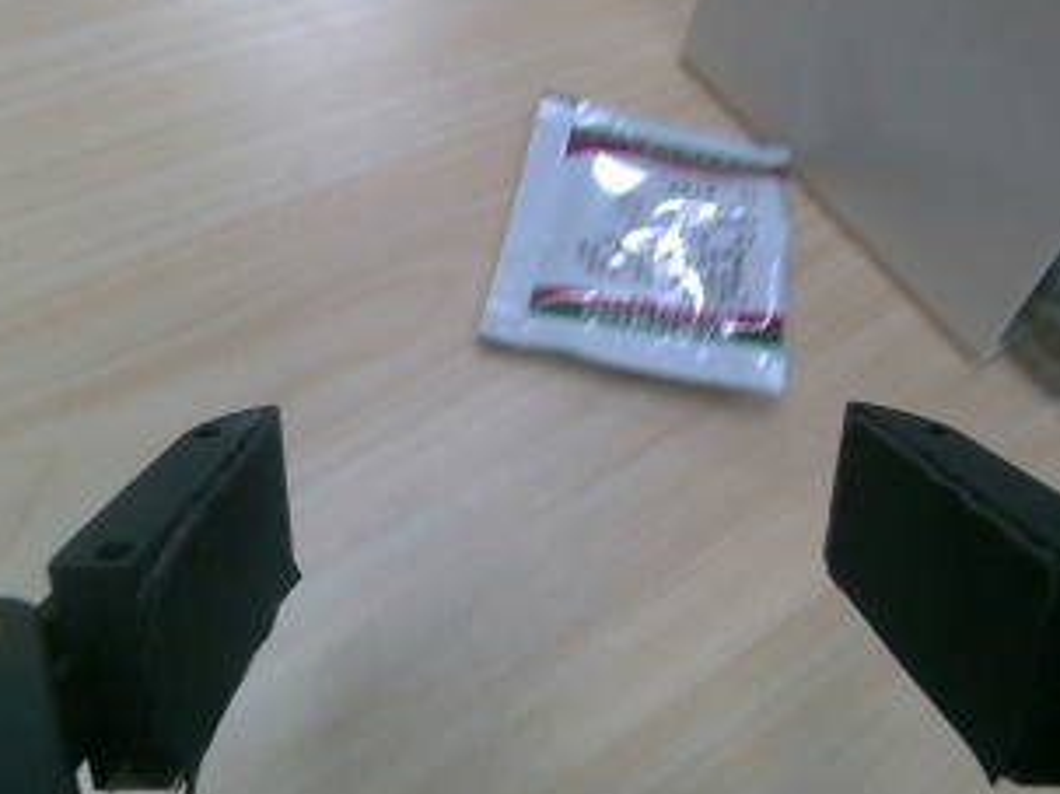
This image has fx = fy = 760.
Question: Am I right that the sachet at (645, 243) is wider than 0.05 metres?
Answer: yes

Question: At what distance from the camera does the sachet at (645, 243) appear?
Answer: The distance from the camera to the sachet at (645, 243) is 0.187 metres.

